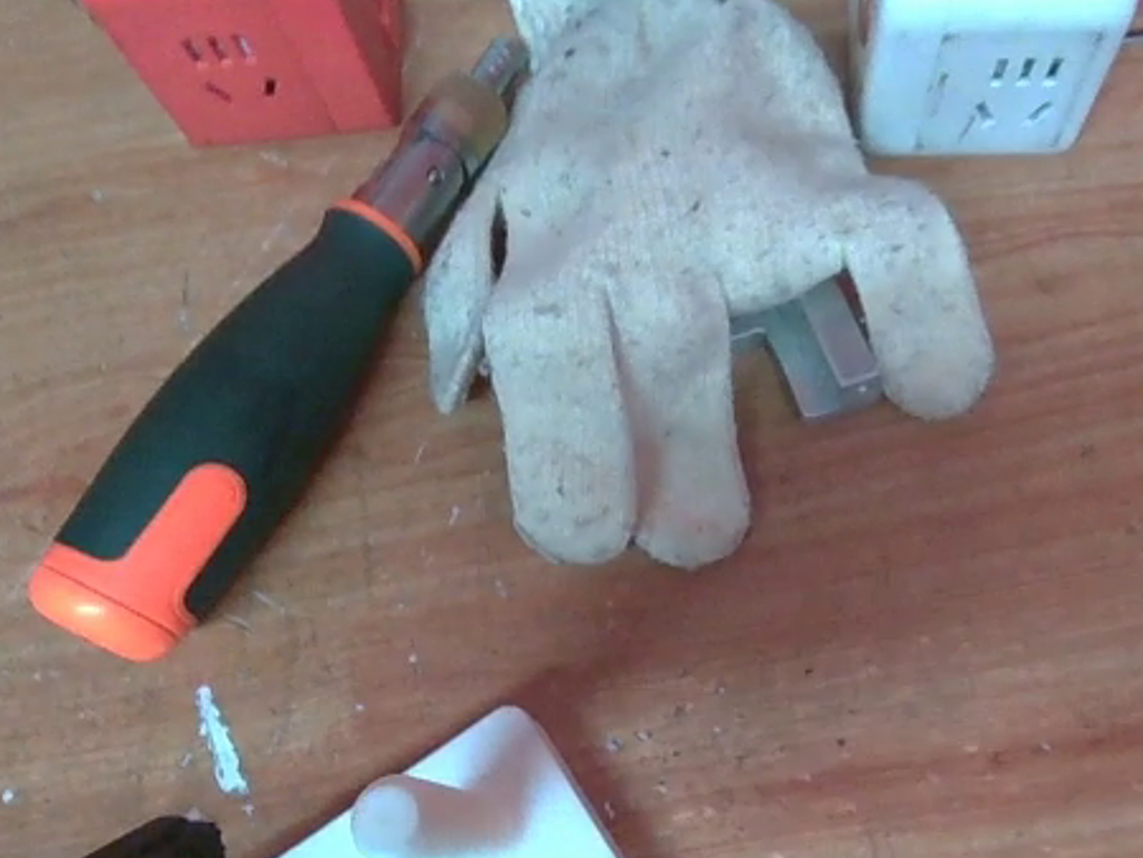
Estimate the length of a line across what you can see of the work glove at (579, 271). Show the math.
Actual size ≈ 12.2 cm
Edges: (430, 367), (843, 103)
Apparent size = √((843 - 430)² + (367 - 103)²) = 490 px
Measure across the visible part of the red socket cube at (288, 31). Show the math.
Actual size ≈ 7.7 cm
Edges: (105, 31), (405, 31)
Apparent size = 405 - 105 = 300 px
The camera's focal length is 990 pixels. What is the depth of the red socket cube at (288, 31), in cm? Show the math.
Distance from the camera = focal length × actual size / apparent size = 990 × 7.7 / 300 = 25.4 cm
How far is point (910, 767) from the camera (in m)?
0.218
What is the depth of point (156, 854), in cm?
8.4
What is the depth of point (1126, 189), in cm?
26.3
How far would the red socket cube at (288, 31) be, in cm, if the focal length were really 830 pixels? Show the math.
Distance from the camera = focal length × actual size / apparent size = 830 × 7.7 / 300 = 21.3 cm
